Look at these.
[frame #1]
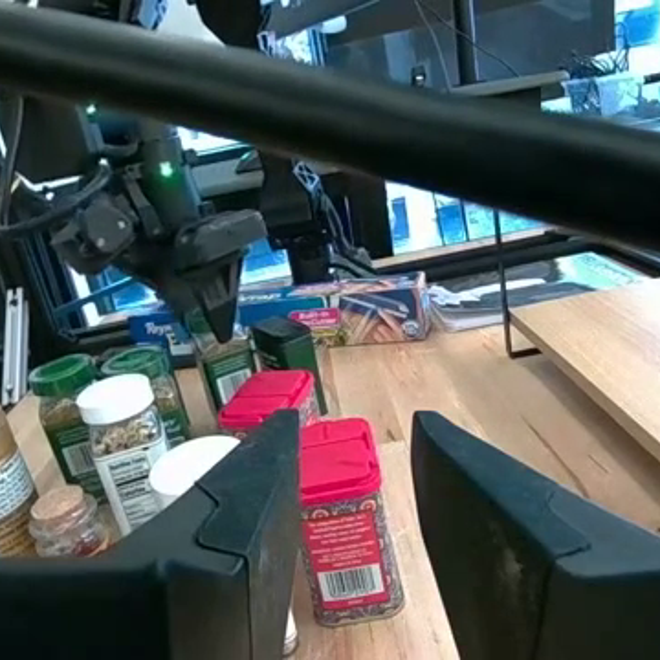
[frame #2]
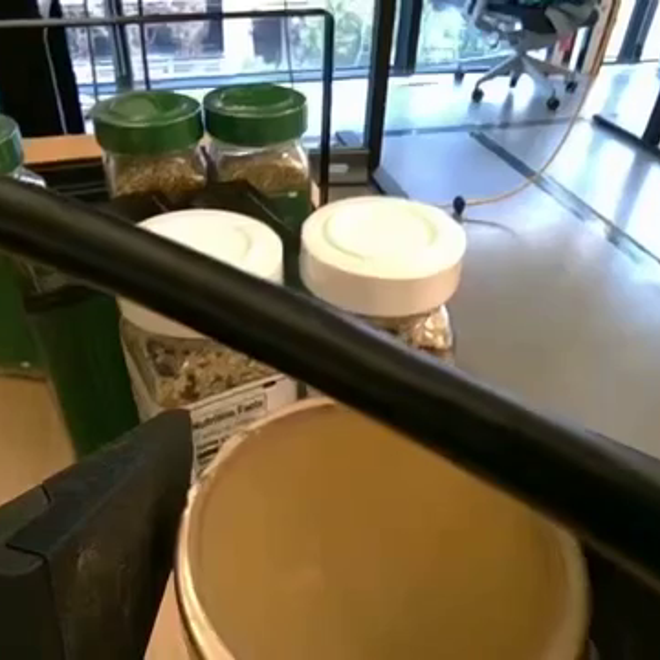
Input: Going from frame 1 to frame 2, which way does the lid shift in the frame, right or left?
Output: Right.
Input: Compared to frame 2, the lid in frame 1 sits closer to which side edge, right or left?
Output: Left.
